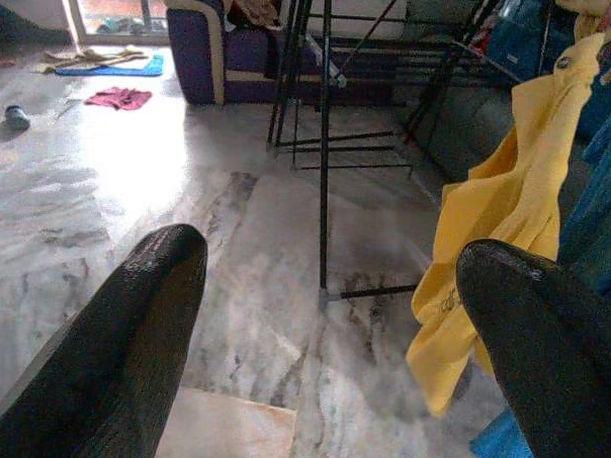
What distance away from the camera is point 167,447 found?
0.765 m

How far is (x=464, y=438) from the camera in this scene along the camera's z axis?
0.828 m

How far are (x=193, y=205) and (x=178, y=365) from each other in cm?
126.8

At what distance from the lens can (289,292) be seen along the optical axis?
1.069 m

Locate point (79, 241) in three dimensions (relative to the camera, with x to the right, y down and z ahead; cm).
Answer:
(-62.5, 3.3, 114.4)

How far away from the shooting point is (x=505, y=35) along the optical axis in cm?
117.5

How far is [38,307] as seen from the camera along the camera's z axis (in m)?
0.970

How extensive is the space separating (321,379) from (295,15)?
907 mm

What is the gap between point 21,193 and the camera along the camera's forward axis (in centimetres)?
127.5

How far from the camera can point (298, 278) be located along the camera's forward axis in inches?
43.69

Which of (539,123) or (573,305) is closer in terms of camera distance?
(573,305)

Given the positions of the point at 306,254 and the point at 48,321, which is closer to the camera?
the point at 48,321

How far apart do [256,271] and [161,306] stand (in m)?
1.054

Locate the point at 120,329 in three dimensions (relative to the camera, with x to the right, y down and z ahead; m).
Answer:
(-0.028, 0.015, 0.062)

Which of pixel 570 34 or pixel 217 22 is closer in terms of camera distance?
pixel 570 34

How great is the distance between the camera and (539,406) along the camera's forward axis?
73 millimetres

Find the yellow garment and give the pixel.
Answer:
(508, 216)
